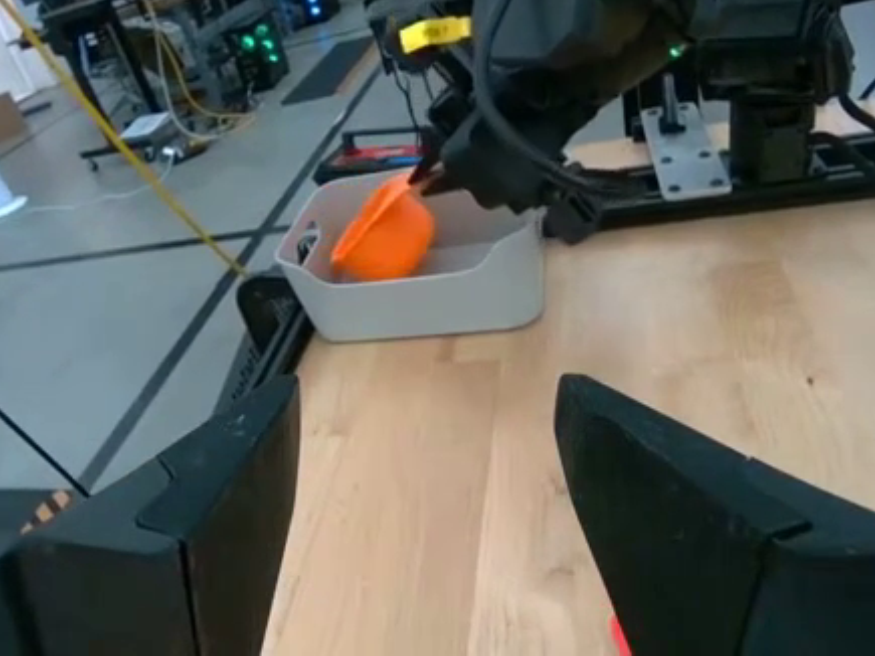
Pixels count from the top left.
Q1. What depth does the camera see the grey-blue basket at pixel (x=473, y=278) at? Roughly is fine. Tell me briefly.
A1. Somewhere near 44 cm.

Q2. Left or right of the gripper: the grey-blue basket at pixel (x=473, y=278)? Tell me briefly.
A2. right

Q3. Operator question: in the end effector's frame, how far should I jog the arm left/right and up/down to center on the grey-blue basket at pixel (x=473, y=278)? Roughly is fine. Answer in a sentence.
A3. Move 6 cm to the right and 8 cm down.

